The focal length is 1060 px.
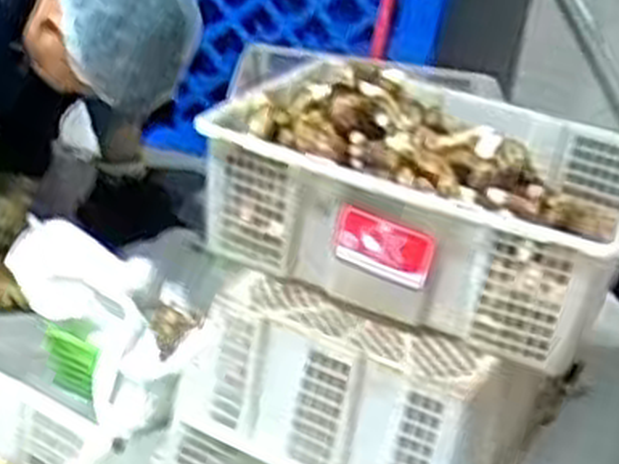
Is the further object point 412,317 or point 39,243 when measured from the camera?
point 39,243

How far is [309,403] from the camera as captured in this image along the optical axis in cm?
114.6

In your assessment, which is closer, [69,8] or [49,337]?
[69,8]

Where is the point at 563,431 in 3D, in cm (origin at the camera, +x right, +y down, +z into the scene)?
(34.1, 26.8, 143.7)

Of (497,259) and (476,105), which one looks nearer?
(497,259)

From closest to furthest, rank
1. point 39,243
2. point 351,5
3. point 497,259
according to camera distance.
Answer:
point 497,259, point 39,243, point 351,5

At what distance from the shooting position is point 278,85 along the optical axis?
4.534 ft

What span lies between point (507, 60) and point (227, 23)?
649 millimetres

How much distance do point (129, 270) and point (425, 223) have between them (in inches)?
25.79

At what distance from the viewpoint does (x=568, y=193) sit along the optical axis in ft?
4.107

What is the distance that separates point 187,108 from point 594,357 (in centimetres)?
117.6

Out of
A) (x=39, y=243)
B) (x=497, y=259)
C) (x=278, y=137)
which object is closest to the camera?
(x=497, y=259)

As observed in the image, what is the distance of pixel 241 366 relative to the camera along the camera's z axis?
117.7cm

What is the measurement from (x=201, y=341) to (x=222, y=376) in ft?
0.670

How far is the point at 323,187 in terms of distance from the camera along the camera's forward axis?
1.134m

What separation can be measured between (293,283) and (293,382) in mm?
124

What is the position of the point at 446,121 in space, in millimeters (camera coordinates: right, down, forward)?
(161, -131, 1275)

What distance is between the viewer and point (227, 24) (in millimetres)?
2188

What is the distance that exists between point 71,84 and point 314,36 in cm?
92.3

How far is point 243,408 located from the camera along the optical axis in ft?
3.884

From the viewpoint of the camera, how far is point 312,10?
2.220 m

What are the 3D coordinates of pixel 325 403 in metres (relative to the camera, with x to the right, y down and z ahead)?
(0.017, 0.185, 1.138)

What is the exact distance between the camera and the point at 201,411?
1225mm
